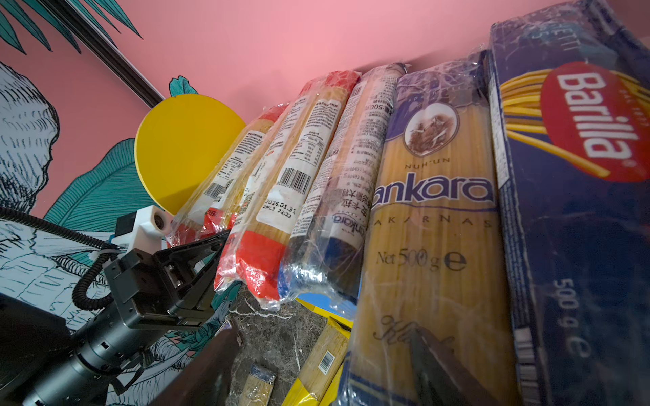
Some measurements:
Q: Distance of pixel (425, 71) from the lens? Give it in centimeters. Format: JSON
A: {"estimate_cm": 22.1}
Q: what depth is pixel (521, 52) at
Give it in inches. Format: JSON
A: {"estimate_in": 5.9}
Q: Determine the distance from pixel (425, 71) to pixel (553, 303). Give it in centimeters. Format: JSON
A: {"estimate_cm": 21.0}
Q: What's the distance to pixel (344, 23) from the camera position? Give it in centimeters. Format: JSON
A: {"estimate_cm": 33.5}
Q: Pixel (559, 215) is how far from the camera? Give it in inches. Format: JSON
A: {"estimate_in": 3.6}
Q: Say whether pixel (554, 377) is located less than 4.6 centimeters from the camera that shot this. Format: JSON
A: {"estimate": false}
